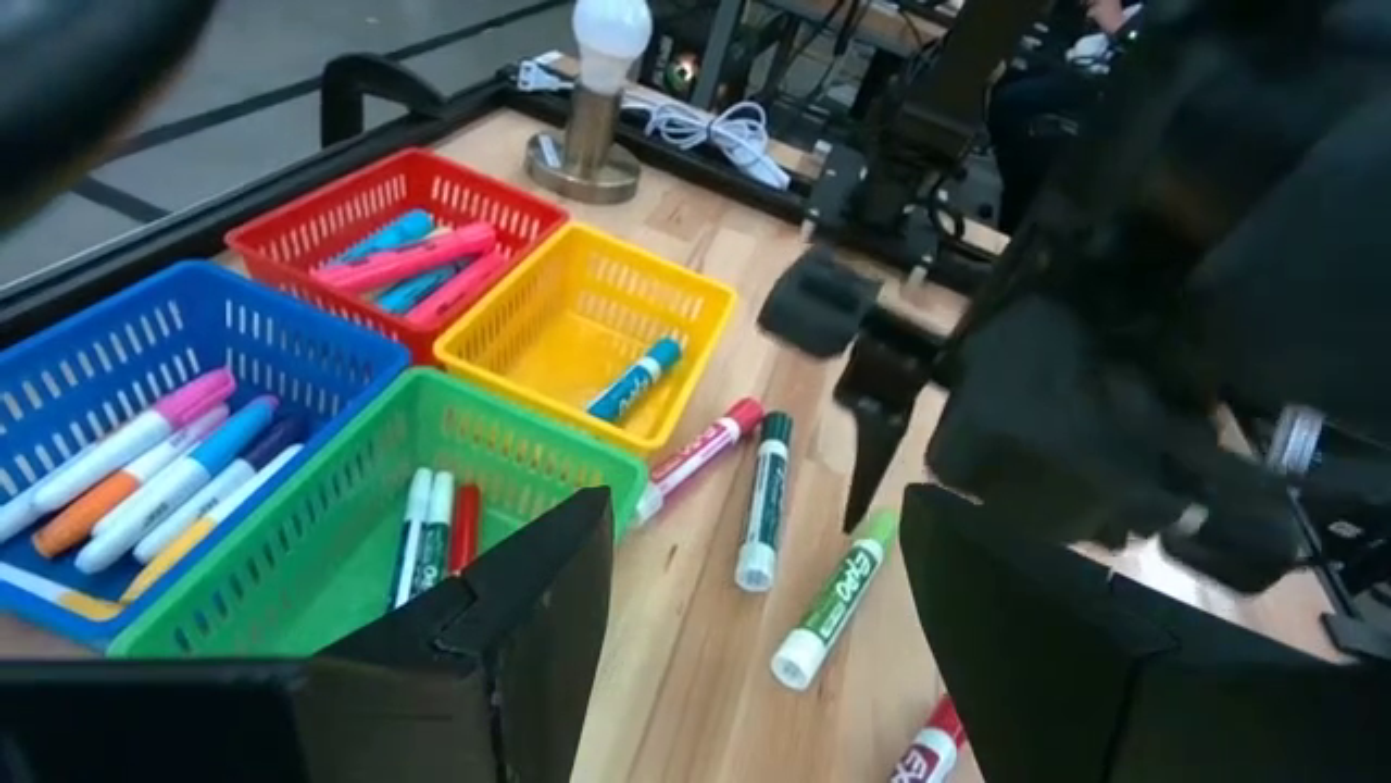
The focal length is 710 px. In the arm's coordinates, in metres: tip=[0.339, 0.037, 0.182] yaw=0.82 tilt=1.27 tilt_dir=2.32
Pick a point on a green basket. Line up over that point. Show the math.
Green basket: at (307, 570)
Spot straight below the gripper: below the image
Offset right in the image ≈ -0.125 m
Offset up in the image ≈ 0.096 m
Image right, in the arm's axes = (cos(yaw), sin(yaw)) = (cos(0.82), sin(0.82)) = (0.682, 0.731)
Image up, in the arm's axes = (-sin(yaw), cos(yaw)) = (-0.731, 0.682)
Move = offset right × image right + offset up × image up = -0.125 × (0.682, 0.731) + 0.096 × (-0.731, 0.682) = (-0.155, -0.026) m
New position = tip + move = (0.339, 0.037) + (-0.155, -0.026) = (0.184, 0.011) m
Length of the move = √((-0.155)² + (-0.026)²) = 0.157 m
Lined up before moving (within 0.02 m)? 0.157 ≥ 0.02, so no
